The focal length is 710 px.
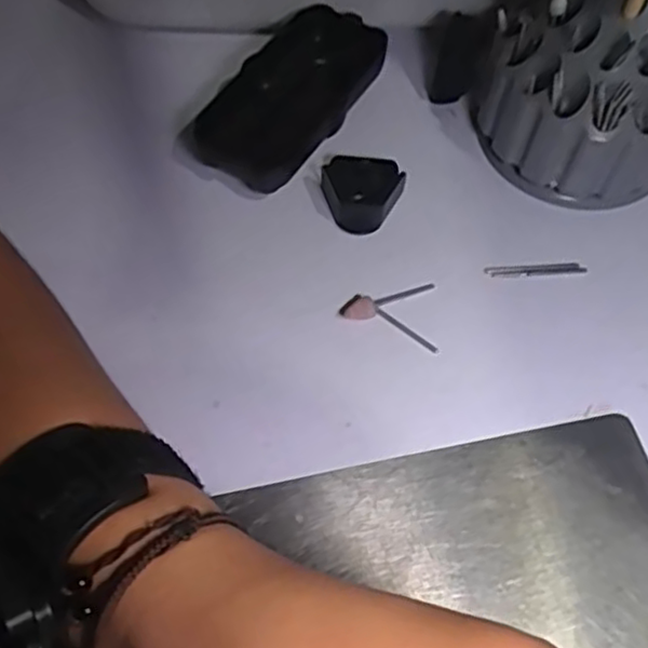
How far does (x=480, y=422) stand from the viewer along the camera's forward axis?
29.7 centimetres

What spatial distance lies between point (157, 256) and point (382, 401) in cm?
12.8

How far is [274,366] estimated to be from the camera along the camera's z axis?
30.9 centimetres

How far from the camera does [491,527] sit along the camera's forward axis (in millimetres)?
274

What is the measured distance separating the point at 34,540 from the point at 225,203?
0.676 ft

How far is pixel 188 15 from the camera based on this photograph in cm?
39.9

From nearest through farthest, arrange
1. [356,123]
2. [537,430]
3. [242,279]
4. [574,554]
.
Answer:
[574,554], [537,430], [242,279], [356,123]

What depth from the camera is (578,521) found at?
27.5 cm

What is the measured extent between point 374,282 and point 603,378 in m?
0.109

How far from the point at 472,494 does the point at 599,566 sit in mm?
54

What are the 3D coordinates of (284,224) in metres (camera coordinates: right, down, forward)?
(-0.019, -0.045, 0.344)

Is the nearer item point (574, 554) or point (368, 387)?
point (574, 554)

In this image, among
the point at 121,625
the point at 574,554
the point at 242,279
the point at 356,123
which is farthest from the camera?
the point at 356,123

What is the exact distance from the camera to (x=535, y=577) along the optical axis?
26.2 centimetres

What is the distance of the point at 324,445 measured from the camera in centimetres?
29.0

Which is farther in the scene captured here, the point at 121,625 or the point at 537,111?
the point at 537,111

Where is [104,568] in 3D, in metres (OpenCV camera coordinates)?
(-0.057, 0.064, 0.178)

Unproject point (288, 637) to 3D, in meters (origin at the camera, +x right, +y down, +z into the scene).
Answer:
(-0.008, 0.069, 0.149)

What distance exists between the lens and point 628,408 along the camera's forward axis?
0.302 metres

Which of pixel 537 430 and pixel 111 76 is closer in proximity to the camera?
pixel 537 430

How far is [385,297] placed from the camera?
32.6 cm

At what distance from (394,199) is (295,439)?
0.130 metres

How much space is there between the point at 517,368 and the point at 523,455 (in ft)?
0.135
